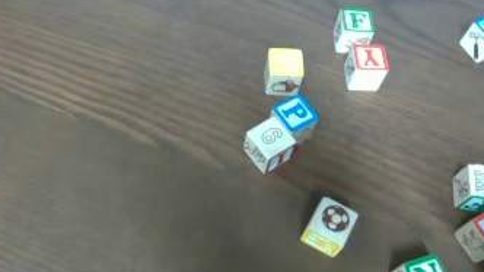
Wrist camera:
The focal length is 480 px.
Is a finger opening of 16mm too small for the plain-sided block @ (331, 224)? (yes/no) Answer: Yes.
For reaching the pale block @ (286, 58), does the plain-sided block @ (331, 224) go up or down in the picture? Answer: Up.
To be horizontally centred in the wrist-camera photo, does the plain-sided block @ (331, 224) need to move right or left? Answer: Left.
